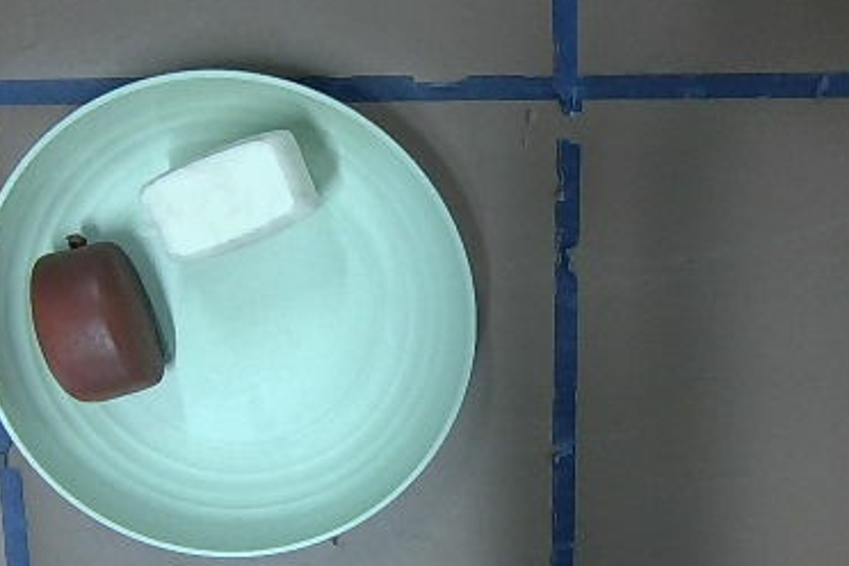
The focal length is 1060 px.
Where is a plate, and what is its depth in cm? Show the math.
Pixel: (320, 341)
Edges: (224, 71), (224, 555)
Size in pixels = 555 - 71 = 484 px
True size ~ 20.1 cm
Depth = focal length * true size / size in pixels = 1060 * 20.1 / 484 = 44.0 cm
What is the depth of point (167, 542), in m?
0.45
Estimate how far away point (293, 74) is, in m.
0.43
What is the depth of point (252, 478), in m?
0.46
